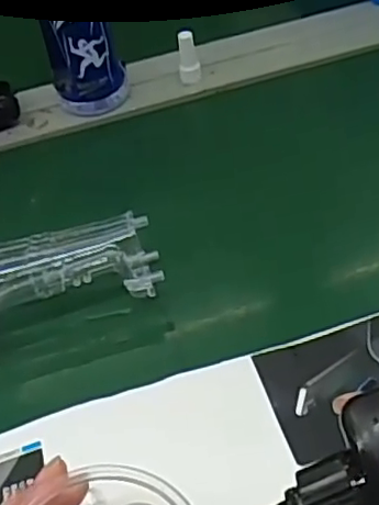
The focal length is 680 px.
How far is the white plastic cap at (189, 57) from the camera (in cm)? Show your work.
Endpoints: (187, 29), (190, 84)
True size ≈ 5.3 cm
Apparent size = √((190 - 187)² + (84 - 29)²) = 55 px
Depth = focal length × true size / apparent size = 680 × 5.3 / 55 = 65.5 cm
